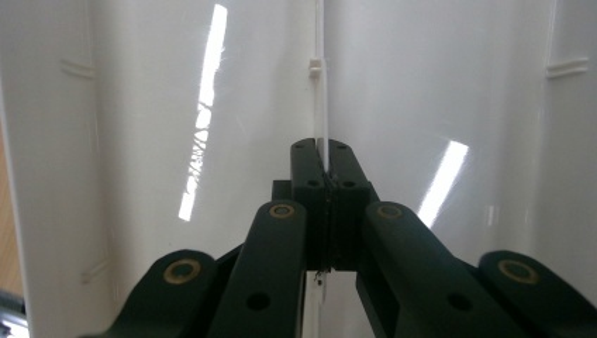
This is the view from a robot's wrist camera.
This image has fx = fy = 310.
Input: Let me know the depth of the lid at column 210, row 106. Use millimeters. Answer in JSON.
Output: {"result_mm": 175}
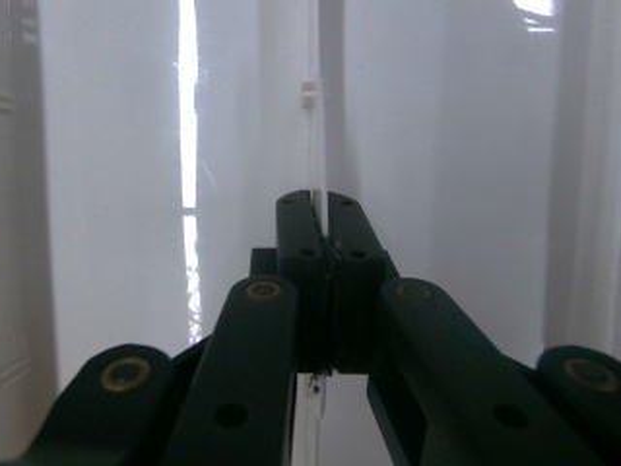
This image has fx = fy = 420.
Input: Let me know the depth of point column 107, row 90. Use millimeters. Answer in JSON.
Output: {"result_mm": 169}
